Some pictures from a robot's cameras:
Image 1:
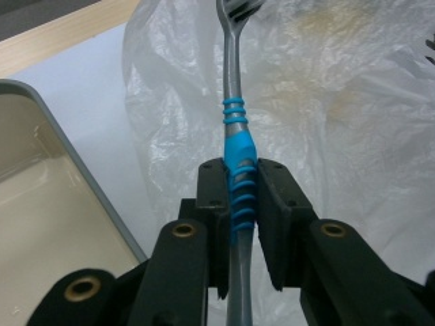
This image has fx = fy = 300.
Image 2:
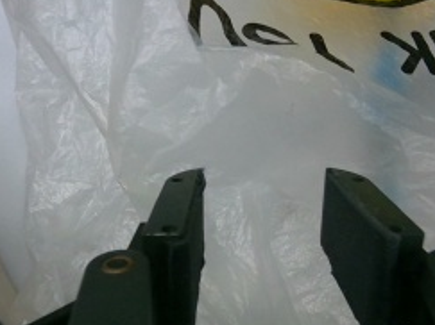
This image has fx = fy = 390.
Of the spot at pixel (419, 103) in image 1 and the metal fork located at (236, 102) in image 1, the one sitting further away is the spot at pixel (419, 103) in image 1.
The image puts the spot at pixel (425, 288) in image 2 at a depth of 6.6 cm.
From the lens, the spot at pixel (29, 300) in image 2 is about 17.6 cm away.
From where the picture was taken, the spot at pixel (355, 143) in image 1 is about 30.8 cm away.
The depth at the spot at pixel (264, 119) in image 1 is 31.7 cm.
